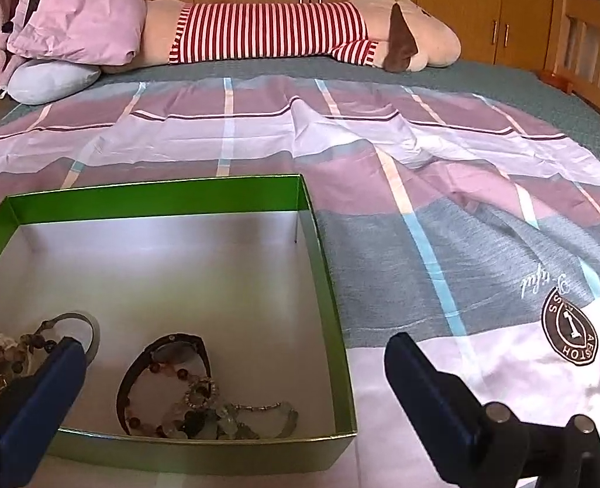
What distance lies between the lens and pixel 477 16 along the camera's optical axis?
1.028 meters

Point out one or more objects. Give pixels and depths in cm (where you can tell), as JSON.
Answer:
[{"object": "chain", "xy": [195, 401]}, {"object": "purple jacket", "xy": [73, 11], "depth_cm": 56.5}, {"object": "metal ring", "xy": [95, 331]}, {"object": "long striped plush toy", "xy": [301, 24], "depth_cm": 83.1}, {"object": "striped bedsheet", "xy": [447, 229], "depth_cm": 34.8}, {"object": "green box", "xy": [149, 197], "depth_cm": 27.3}]

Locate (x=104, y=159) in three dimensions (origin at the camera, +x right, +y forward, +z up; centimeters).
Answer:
(-26.7, 43.7, 11.9)

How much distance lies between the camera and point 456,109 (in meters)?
0.641

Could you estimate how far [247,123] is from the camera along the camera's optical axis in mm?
524

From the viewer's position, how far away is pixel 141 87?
646 mm

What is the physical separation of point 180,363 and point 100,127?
455 mm

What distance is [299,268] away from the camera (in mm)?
302

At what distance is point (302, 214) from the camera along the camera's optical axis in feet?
0.944

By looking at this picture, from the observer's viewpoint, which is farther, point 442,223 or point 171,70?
point 171,70

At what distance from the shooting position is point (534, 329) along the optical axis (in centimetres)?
26.3

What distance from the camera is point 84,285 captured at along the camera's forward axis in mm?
269

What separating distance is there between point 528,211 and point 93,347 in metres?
0.468

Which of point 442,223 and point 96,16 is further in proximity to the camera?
point 96,16

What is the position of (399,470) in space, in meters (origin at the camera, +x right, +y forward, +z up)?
(0.067, 0.185, -0.137)

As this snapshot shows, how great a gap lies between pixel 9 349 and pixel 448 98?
2.676 feet

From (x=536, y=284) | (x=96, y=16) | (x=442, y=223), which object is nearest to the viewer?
(x=536, y=284)

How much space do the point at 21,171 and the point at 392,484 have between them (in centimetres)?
58.1
